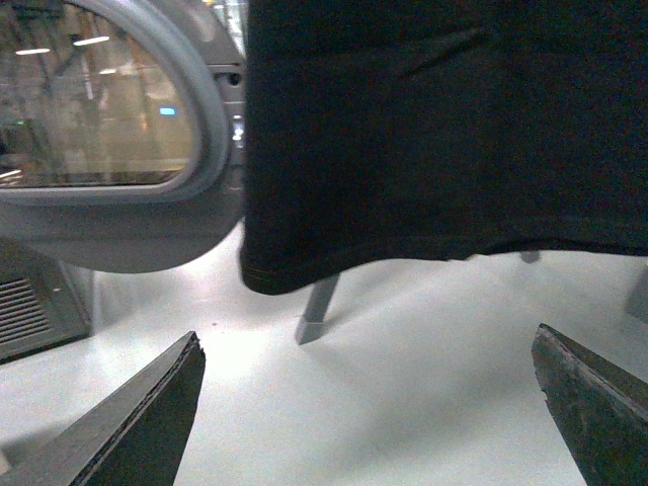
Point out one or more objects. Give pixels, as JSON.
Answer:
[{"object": "black garment", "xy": [436, 133]}]

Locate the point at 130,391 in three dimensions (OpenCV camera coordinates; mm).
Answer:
(-37, 27, 76)

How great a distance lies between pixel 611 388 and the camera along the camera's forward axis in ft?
0.245

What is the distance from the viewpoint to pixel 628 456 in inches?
2.82

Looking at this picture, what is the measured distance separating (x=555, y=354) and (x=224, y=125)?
0.347m

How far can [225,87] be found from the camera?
0.360 m

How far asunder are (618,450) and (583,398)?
0.033 ft

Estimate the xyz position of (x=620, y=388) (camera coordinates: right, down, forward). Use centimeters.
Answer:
(5.5, 2.6, 7.4)

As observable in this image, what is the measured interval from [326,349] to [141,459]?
0.755m

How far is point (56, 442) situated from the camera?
0.065 m

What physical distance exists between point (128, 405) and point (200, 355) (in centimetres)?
2.9

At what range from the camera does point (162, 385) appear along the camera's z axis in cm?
7.9

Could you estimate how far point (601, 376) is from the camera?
0.078m

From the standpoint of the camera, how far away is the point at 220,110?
36.6 cm

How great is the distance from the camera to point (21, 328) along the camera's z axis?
79.4 cm
